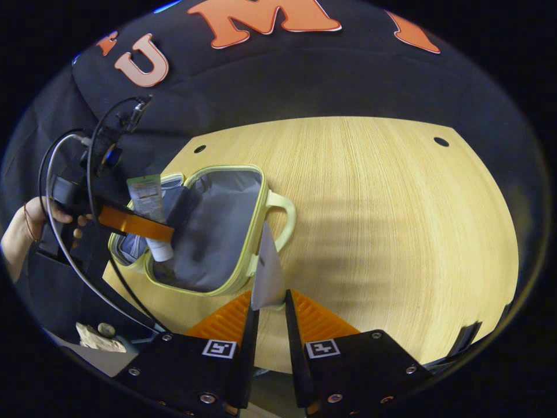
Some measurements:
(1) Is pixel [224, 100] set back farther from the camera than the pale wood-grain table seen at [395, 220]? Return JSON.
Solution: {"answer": true}
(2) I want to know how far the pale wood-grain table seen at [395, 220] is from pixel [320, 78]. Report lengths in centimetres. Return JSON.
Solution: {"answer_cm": 49.0}
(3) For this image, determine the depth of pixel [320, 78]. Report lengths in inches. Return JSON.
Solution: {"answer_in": 16.6}
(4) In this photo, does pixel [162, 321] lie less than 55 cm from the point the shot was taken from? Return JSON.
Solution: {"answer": true}
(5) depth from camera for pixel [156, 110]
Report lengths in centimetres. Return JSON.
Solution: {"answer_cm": 54.0}
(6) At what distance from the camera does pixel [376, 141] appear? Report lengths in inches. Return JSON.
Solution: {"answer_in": 17.7}
